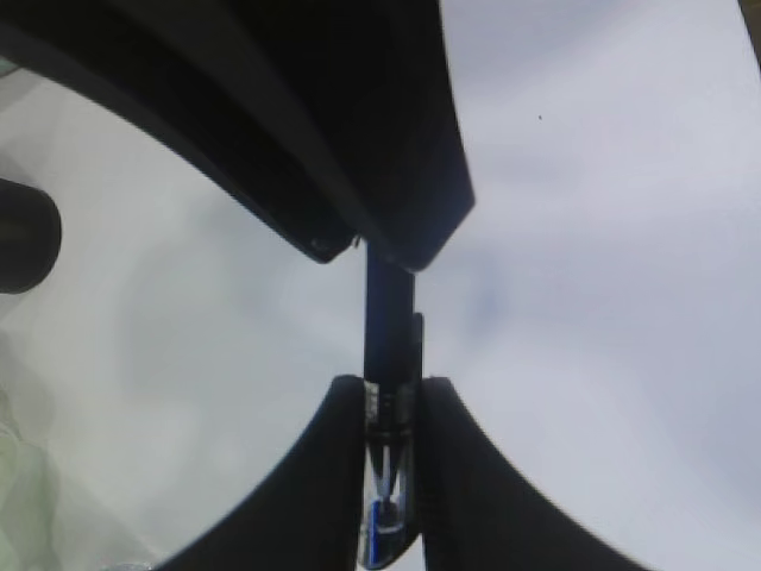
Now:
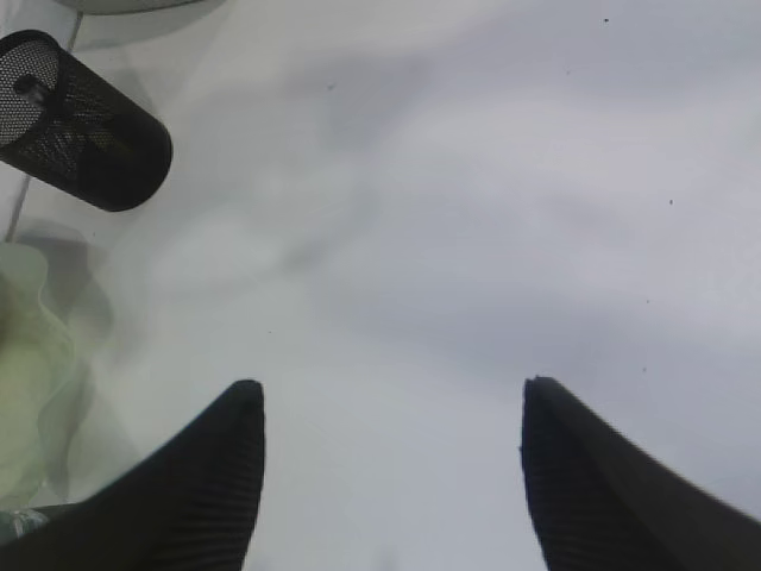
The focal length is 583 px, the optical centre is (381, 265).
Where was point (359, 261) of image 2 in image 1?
[269, 266]
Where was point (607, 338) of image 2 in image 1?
[516, 267]
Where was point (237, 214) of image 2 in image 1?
[139, 258]
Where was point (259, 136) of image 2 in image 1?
[138, 173]
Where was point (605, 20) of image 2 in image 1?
out of view
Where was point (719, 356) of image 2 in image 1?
[622, 251]
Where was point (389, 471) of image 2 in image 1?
hidden
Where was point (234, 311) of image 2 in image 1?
[166, 353]
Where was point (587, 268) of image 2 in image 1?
[481, 205]
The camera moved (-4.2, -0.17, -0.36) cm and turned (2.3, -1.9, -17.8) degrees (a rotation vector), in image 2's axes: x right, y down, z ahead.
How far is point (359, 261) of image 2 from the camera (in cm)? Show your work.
Same point in image 1: (269, 266)
Lens distortion: small
Corrected for the turn = (269, 266) rotated by (-2.3, 1.9, 17.8) degrees = (290, 258)
Parallax in x = 290 − 359 = -69 px
Pixels from centre = 290 − 381 = -91 px
Depth = (focal length × move right − pixels from centre × move ahead) ÷ parallax = (583 × (-4.2) − (-91) × (-0.36)) ÷ (-69) = (-2448.6 − 32.76) ÷ (-69) = -2481.36 ÷ (-69) = 36.0 cm
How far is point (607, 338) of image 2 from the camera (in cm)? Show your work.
Same point in image 1: (516, 267)
Lens distortion: small
Corrected for the turn = (516, 267) rotated by (-2.3, 1.9, 17.8) degrees = (526, 335)
Parallax in x = 526 − 607 = -81 px
Pixels from centre = 526 − 381 = 145 px
Depth = (focal length × move right − pixels from centre × move ahead) ÷ parallax = (583 × (-4.2) − 145 × (-0.36)) ÷ (-81) = (-2448.6 − (-52.2)) ÷ (-81) = -2396.4 ÷ (-81) = 29.6 cm
